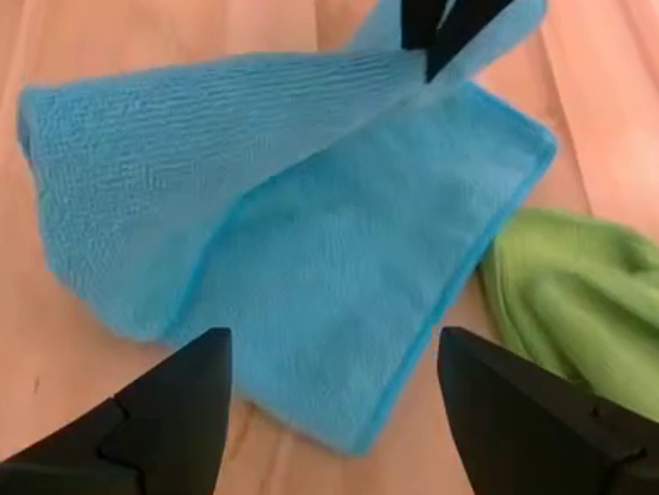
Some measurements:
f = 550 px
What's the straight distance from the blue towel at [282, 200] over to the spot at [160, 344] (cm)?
That's roughly 7.8 cm.

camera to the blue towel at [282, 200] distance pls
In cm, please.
I'd say 23.1 cm.

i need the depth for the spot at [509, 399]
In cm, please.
8.1 cm or so.

